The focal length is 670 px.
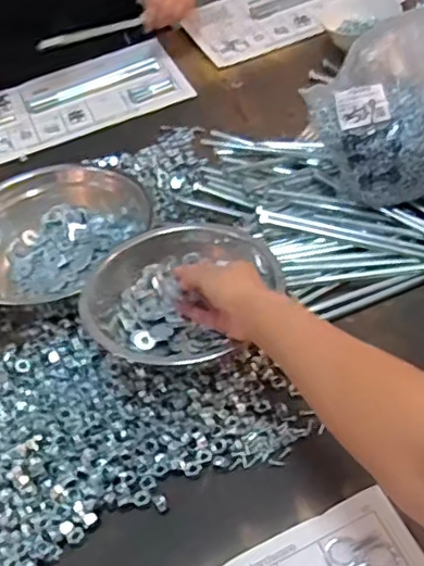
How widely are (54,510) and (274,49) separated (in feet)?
2.855

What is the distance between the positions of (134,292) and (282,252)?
0.640 feet

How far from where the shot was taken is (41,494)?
664mm

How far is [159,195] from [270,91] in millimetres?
269

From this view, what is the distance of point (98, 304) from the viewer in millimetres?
714

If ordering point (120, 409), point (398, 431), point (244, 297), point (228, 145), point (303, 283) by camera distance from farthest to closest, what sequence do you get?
point (228, 145), point (303, 283), point (120, 409), point (244, 297), point (398, 431)

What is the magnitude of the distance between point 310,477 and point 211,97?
2.337 feet

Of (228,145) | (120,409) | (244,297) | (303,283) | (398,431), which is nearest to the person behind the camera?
(398,431)

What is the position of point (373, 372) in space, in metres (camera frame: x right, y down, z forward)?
(0.111, 0.062, 0.448)

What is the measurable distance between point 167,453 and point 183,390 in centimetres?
7.1

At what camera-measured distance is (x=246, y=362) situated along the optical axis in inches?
29.16

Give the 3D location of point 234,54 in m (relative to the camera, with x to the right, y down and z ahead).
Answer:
(0.046, -0.397, 1.251)

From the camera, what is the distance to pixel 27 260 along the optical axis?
94.5 cm

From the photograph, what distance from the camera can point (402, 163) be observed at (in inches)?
30.28

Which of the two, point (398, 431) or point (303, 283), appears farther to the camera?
point (303, 283)

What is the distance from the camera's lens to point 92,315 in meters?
0.699

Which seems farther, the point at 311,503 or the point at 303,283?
the point at 303,283

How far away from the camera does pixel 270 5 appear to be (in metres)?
1.347

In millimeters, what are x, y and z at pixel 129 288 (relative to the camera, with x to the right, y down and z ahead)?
(-91, 10, 790)

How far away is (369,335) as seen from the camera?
0.754 metres

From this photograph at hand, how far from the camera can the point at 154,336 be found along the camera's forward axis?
29.37 inches

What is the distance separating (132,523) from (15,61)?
3.110ft
